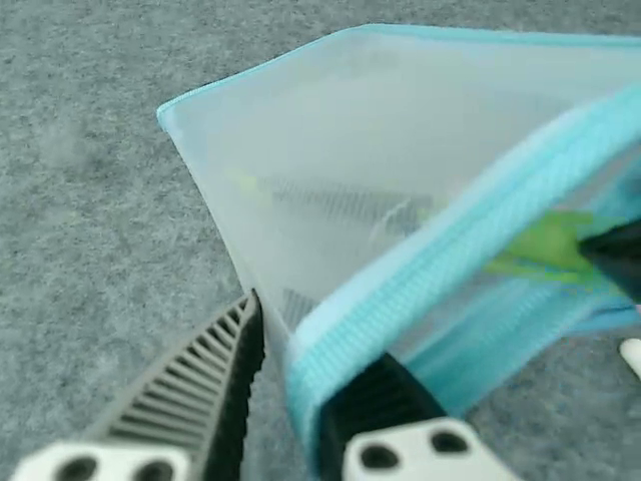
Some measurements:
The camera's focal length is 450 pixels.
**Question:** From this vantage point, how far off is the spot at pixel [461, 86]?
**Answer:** It's roughly 24.3 centimeters from the lens.

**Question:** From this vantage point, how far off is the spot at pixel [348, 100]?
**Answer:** It's roughly 24.1 centimeters from the lens.

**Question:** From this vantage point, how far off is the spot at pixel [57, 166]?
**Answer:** It's roughly 22.6 centimeters from the lens.

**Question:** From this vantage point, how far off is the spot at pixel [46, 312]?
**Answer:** It's roughly 19.5 centimeters from the lens.

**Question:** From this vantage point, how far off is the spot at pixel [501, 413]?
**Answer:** It's roughly 17.8 centimeters from the lens.

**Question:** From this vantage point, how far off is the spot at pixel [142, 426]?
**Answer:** It's roughly 8.0 centimeters from the lens.

